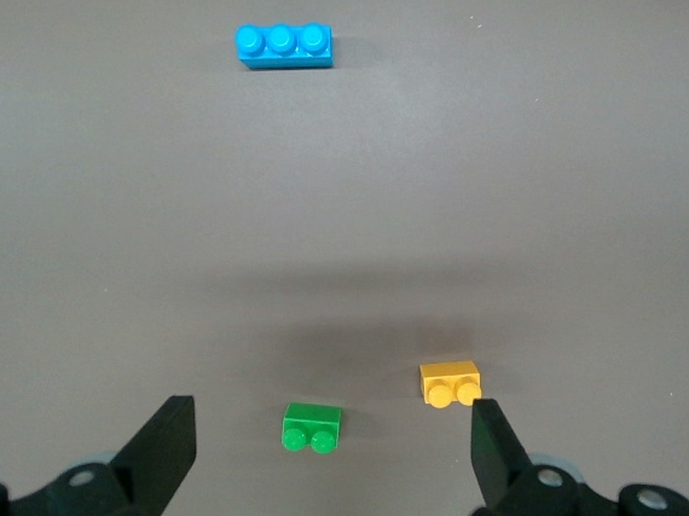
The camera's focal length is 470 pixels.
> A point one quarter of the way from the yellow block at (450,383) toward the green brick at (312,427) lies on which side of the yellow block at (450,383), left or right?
left
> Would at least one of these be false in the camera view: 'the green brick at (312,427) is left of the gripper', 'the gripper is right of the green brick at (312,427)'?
no
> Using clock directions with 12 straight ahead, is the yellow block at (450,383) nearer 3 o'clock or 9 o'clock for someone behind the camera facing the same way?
3 o'clock
